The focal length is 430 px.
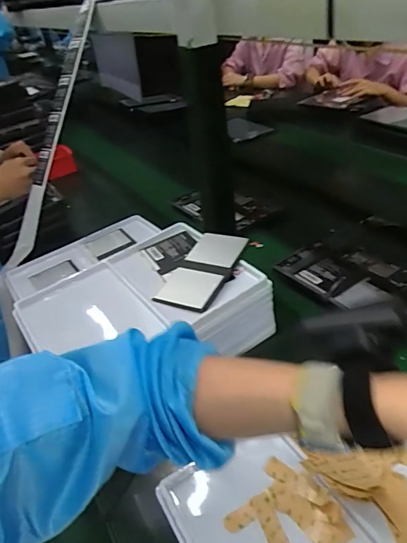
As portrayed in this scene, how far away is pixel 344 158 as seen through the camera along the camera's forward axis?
1394 millimetres

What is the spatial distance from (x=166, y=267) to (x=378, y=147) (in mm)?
914

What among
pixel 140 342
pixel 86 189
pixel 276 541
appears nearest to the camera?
pixel 140 342

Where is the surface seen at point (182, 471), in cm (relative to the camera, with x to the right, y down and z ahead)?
(-2.6, 24.1, 51.3)

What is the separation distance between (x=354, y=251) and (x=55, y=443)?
648 mm

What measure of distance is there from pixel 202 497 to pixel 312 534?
0.124m

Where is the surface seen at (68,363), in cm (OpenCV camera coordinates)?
(-10.6, 7.2, 33.4)

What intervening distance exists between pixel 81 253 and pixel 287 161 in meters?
0.821

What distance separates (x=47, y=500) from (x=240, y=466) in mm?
252

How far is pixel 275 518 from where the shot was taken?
18.07 inches

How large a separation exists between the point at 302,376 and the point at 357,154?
1220 millimetres

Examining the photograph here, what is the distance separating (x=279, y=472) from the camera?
0.494 m

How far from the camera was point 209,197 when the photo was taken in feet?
5.555

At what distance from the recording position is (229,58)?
2283 mm

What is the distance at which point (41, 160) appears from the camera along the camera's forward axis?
1.001m

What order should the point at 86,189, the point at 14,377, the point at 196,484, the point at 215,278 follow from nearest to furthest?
the point at 14,377
the point at 196,484
the point at 215,278
the point at 86,189

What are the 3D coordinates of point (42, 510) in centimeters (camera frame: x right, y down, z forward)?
(-12.0, 17.8, 31.7)

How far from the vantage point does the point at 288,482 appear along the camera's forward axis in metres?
0.487

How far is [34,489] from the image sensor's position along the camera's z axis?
1.002 ft

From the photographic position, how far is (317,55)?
183.2 cm

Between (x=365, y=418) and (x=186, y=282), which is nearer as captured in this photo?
(x=365, y=418)

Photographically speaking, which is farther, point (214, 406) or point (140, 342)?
point (140, 342)

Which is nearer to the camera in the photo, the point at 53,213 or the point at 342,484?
the point at 342,484
